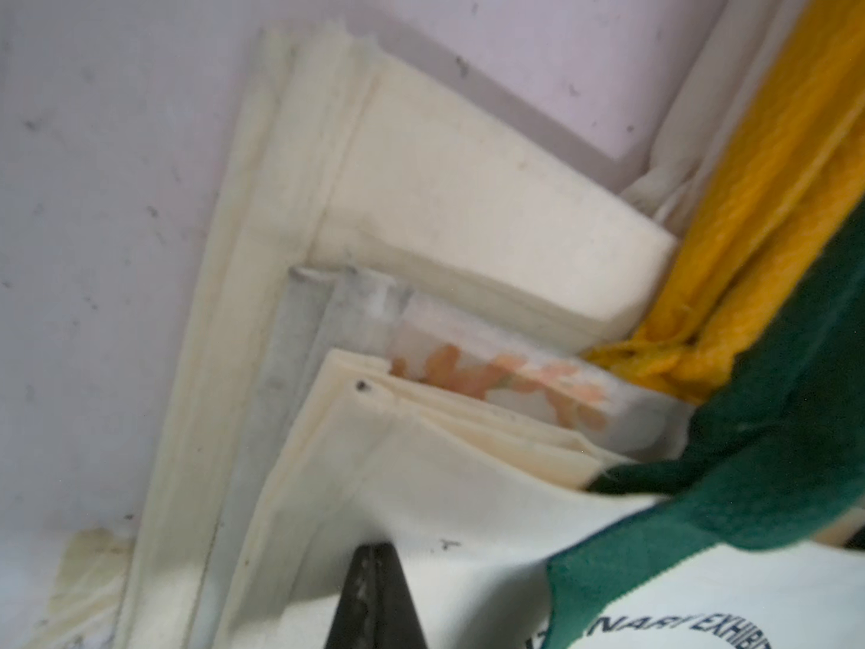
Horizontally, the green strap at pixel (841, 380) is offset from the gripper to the right.
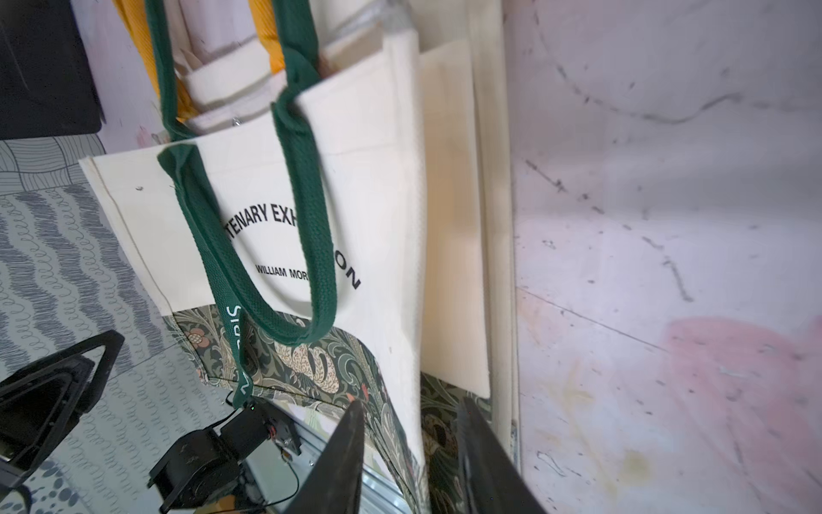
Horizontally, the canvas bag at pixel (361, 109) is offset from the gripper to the left.
